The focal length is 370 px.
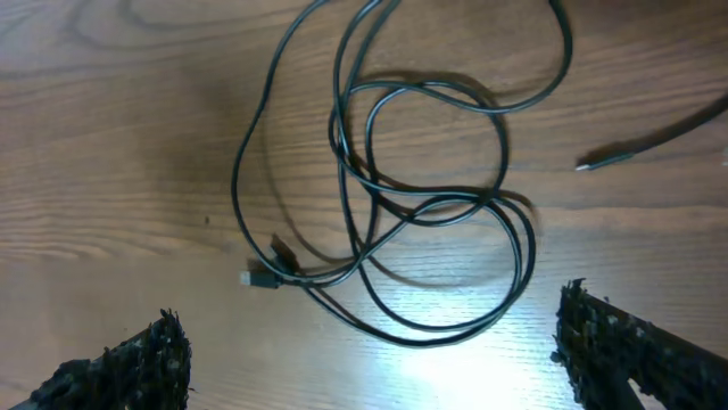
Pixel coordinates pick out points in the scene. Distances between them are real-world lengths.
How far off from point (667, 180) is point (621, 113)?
0.049m

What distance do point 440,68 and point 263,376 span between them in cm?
32.5

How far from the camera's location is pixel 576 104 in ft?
0.775

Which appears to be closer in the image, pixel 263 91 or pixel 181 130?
pixel 263 91

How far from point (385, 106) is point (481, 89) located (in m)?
0.071

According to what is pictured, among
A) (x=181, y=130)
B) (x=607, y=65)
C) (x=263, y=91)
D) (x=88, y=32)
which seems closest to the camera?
(x=607, y=65)

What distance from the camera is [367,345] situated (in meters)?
0.317

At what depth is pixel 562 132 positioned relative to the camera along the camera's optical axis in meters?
0.241

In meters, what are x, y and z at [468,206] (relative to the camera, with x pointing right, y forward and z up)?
(0.079, 0.270, -0.003)

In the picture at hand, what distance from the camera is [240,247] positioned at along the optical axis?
352 mm

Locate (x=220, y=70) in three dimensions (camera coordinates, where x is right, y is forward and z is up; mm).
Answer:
(-127, 331, 120)

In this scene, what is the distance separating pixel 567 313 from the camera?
89 millimetres

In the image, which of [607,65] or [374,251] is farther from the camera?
[374,251]

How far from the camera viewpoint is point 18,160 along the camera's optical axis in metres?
0.459

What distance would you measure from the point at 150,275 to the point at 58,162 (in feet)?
0.597

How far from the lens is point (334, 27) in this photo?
287 millimetres

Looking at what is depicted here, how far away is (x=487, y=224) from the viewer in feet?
0.875

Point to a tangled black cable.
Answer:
(355,170)
